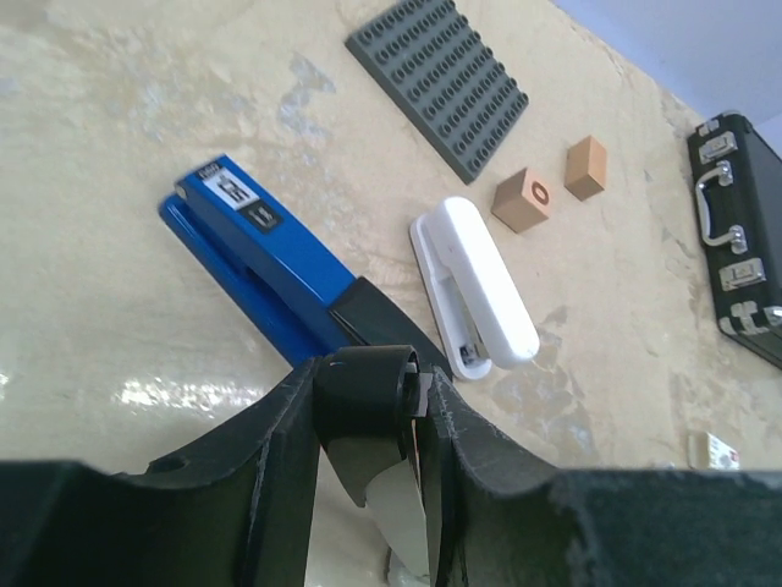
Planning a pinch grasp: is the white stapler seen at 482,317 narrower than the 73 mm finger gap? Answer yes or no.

yes

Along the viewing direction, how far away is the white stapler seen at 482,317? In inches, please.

10.3 in

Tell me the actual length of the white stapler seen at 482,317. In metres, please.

0.097 m

